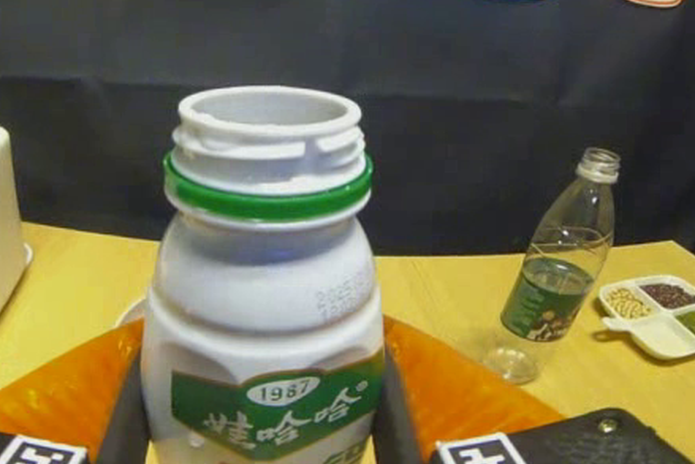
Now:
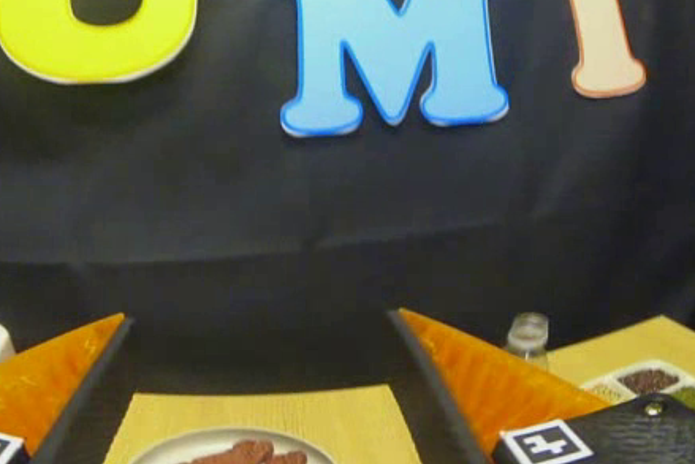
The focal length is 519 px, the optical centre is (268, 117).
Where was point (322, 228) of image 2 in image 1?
[353, 74]
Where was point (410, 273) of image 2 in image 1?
[435, 138]
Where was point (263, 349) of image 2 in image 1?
hidden
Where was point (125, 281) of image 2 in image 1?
[140, 101]
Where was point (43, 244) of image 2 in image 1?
[56, 60]
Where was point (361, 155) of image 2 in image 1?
[402, 4]
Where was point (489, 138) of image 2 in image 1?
[529, 16]
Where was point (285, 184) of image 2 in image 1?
[322, 19]
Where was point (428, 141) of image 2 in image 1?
[469, 4]
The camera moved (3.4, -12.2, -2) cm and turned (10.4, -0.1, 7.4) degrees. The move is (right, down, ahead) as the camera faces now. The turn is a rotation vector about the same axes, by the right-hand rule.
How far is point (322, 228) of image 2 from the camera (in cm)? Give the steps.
Same point in image 1: (353, 74)
Lens distortion: too large to triangulate
Depth ≈ 64.7 cm
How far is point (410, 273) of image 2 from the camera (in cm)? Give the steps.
Same point in image 1: (435, 138)
Lens distortion: too large to triangulate
Depth ≈ 66.4 cm
